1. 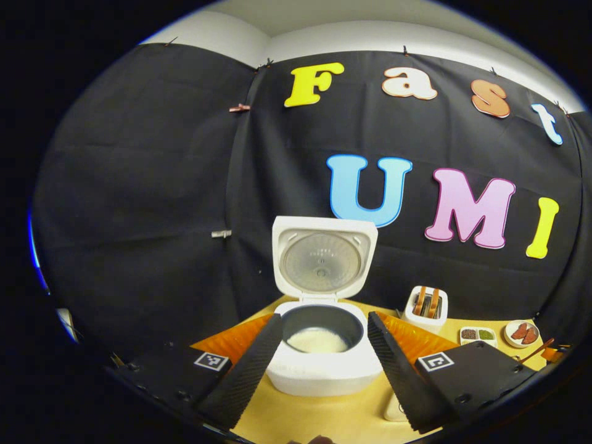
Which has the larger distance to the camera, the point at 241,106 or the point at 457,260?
the point at 241,106
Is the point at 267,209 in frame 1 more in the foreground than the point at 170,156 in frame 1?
no
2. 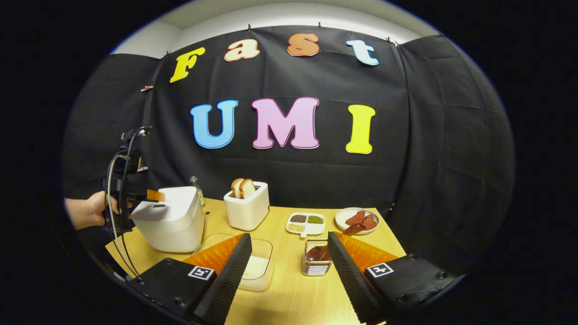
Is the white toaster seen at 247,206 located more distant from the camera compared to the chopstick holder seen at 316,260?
yes
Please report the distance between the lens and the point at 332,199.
roughly 867 millimeters
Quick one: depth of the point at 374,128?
roughly 784 millimeters
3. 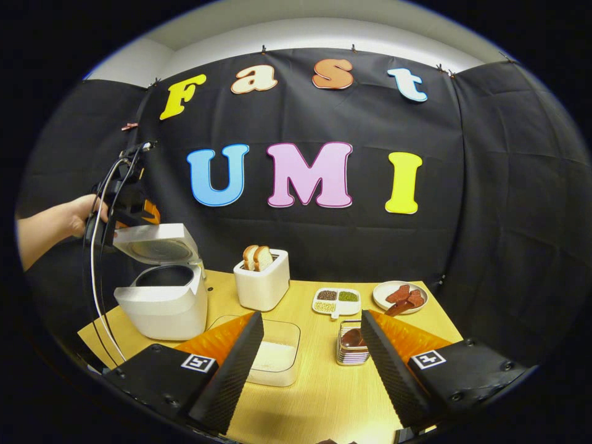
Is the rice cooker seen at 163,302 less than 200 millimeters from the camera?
no
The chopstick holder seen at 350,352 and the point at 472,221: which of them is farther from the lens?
the point at 472,221
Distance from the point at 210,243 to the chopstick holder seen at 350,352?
roughly 797 millimeters
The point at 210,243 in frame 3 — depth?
roughly 888 millimeters
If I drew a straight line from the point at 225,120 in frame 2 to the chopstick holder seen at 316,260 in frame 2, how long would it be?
roughly 831 millimeters
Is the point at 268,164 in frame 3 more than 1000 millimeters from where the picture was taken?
no
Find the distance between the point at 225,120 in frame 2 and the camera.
roughly 776 millimeters
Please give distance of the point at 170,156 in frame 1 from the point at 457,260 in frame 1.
roughly 1203 millimeters
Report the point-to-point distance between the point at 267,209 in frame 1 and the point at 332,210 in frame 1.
roughly 305 millimeters
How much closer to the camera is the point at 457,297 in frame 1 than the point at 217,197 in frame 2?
361 millimeters
